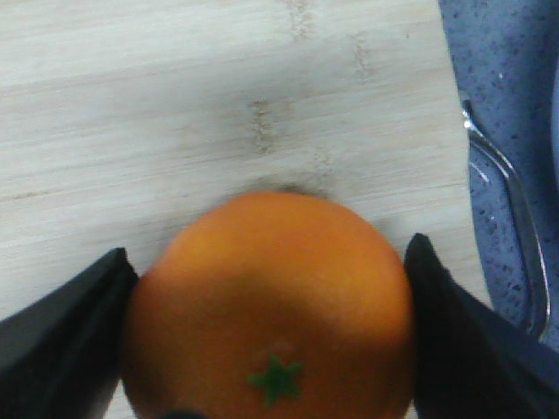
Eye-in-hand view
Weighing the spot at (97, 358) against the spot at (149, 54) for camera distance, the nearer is the spot at (97, 358).
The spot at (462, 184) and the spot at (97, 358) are five inches apart.
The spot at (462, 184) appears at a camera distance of six inches.
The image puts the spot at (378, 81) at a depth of six inches.
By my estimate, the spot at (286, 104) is six inches from the camera.
